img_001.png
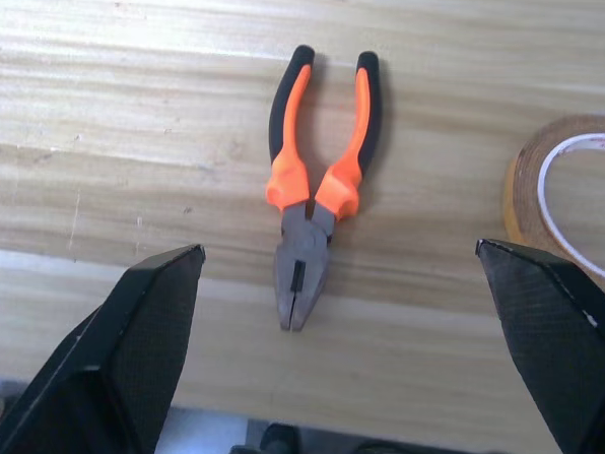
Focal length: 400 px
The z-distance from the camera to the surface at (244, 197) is 0.196 m.
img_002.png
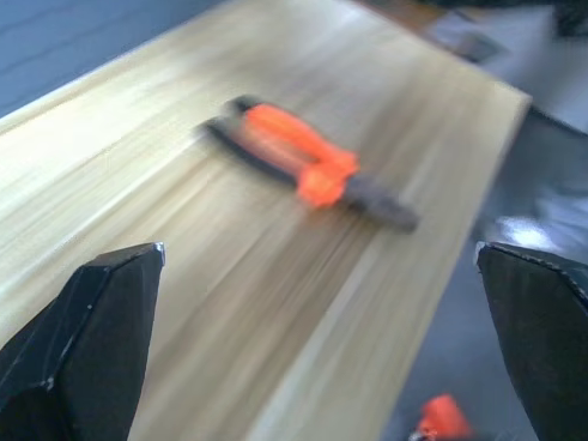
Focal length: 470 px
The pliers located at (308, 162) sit 0.323 m from the camera.
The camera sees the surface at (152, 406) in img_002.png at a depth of 0.216 m.
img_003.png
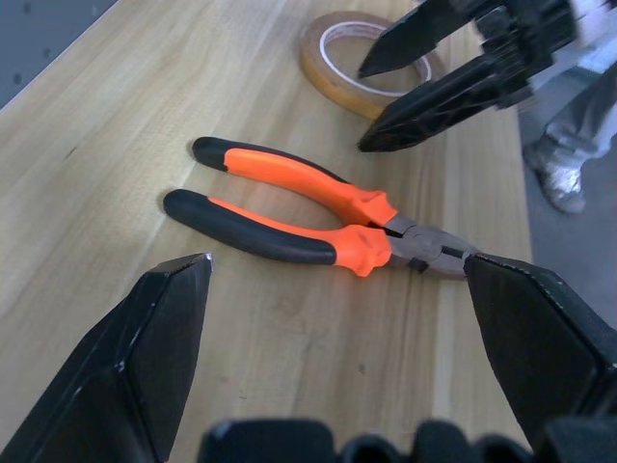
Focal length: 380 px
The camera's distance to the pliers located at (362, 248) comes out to 0.170 m.
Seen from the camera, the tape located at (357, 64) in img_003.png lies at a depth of 0.264 m.
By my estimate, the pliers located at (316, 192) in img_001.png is 0.193 m from the camera.
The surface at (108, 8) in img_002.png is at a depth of 0.328 m.
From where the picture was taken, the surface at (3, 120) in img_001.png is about 0.212 m away.
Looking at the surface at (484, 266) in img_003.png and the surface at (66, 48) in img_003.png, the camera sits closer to the surface at (484, 266) in img_003.png.
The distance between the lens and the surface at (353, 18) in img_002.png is 0.489 m.
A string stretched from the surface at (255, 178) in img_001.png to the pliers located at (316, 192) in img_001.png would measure 0.032 m.
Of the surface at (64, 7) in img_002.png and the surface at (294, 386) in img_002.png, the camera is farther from the surface at (64, 7) in img_002.png.
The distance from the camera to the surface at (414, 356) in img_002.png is 0.263 m.
